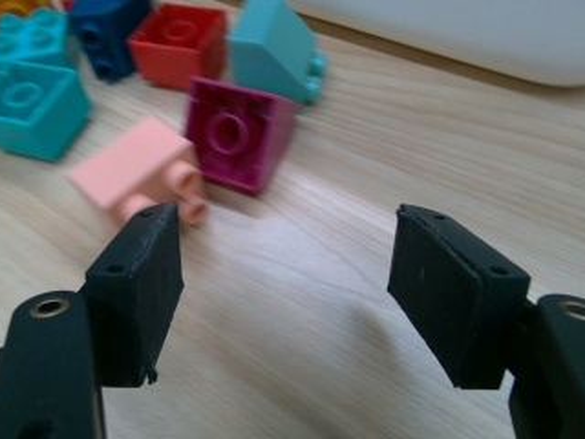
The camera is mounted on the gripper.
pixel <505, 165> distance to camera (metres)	0.15
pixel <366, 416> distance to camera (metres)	0.10
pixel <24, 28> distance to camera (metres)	0.17
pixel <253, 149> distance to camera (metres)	0.13
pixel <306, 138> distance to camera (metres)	0.16
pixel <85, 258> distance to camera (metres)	0.13
